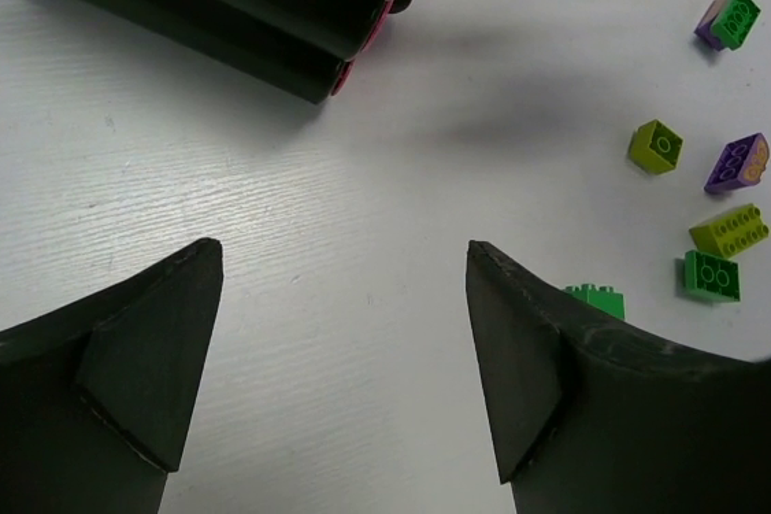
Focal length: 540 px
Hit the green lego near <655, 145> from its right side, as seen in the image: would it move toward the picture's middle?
Yes.

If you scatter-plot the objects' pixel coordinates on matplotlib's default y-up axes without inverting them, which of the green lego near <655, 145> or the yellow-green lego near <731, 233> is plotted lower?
The green lego.

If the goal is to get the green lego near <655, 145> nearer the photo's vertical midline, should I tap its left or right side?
Right.

